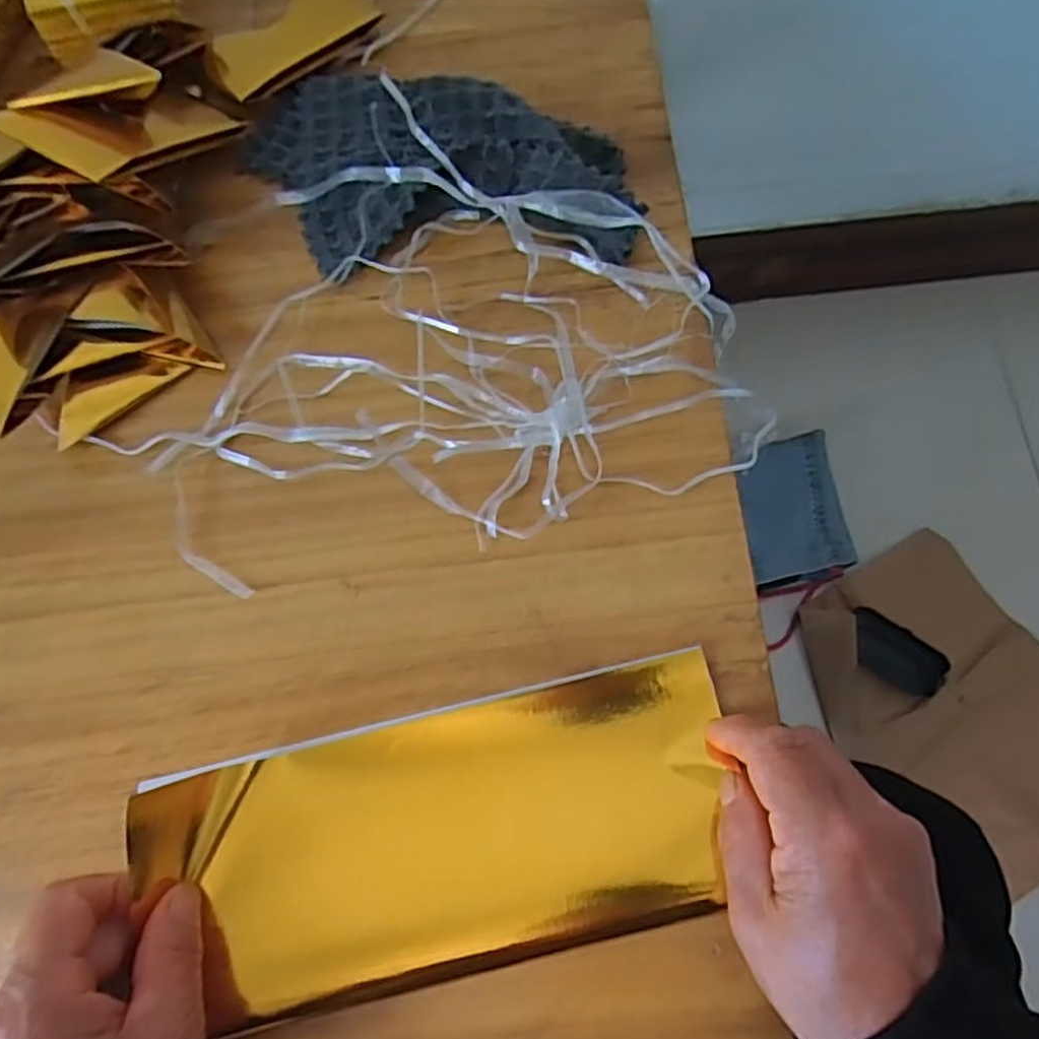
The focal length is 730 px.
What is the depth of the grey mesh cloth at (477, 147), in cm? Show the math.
Endpoints: (246, 168), (622, 152)
Physical size: about 19.4 cm
Size in pixels = sqrt((622 - 246)^2 + (168 - 152)^2) = 376 px
Depth = focal length * physical size / size in pixels = 730 * 19.4 / 376 = 37.7 cm
